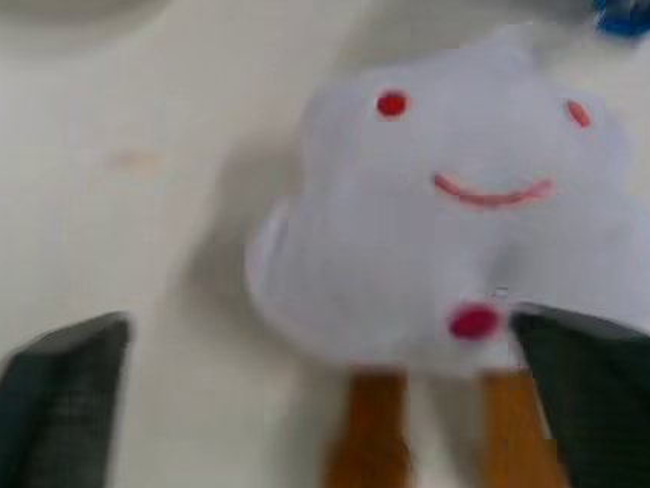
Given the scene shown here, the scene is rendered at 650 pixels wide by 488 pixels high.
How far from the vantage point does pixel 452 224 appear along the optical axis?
12.1 cm

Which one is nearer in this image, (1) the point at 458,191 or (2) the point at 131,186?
(1) the point at 458,191

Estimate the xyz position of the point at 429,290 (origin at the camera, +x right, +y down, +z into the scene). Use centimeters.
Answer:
(2.0, 0.9, 11.8)

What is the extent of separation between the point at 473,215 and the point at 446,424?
1.95 inches

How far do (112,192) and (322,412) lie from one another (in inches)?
3.61

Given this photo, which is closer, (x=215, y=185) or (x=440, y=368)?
(x=440, y=368)

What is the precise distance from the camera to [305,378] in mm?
144

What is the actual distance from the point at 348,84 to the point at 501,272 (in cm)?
5.5

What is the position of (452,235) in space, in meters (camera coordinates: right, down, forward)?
(0.025, -0.002, 0.120)

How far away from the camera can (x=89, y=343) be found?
0.266ft

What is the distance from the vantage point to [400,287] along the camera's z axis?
118 mm

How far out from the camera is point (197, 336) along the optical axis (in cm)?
14.9

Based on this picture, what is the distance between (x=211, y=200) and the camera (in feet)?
0.566

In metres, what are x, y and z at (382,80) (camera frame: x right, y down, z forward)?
(0.013, -0.037, 0.141)

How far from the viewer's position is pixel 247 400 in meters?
0.140

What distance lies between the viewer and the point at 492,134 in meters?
0.130

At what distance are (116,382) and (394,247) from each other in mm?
58

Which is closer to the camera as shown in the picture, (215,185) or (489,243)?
(489,243)

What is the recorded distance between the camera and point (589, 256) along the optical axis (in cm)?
12.2

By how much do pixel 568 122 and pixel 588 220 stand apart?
0.075 ft

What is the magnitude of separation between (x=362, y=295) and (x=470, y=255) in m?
0.022
